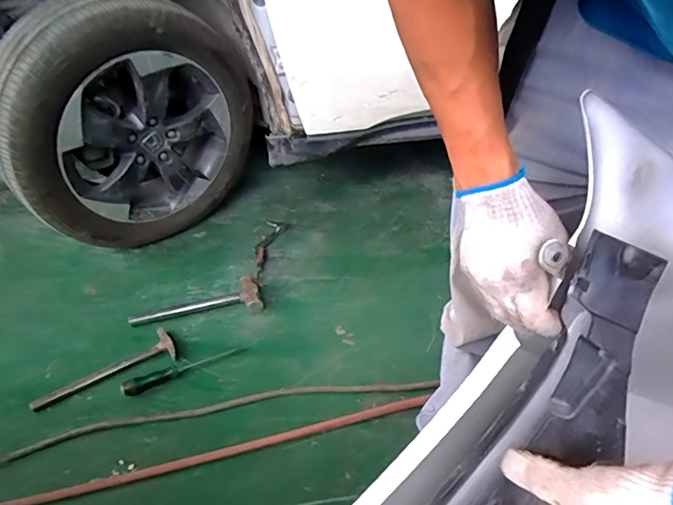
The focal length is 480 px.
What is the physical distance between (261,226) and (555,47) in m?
1.131

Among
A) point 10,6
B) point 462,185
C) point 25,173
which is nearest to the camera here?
point 462,185

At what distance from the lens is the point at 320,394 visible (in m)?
1.020

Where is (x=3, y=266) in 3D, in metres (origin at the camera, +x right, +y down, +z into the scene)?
(-0.863, 0.038, 1.257)

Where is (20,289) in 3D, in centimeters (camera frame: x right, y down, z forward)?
(-78.6, 9.4, 120.5)

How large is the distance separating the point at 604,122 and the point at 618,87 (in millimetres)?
96

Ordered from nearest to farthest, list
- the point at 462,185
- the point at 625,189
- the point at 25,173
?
the point at 625,189 < the point at 462,185 < the point at 25,173

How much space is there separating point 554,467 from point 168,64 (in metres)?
1.148

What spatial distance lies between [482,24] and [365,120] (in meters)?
0.911

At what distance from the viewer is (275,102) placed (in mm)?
1316

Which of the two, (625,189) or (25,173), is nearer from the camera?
(625,189)

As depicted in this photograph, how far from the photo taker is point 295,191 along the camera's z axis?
64.84 inches

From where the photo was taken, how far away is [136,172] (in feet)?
4.036

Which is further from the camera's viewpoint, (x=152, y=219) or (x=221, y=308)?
(x=152, y=219)

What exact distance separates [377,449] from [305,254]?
634 millimetres

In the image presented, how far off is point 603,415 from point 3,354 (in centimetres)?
115.2

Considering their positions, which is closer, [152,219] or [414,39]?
[414,39]

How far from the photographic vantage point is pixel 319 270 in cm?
135.8

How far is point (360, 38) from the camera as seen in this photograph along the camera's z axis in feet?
3.912

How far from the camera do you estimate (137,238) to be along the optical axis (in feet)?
4.314

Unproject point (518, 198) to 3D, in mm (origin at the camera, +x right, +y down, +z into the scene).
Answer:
(156, -46, 408)

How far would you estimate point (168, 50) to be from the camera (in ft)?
3.598

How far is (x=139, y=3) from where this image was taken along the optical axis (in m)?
1.054
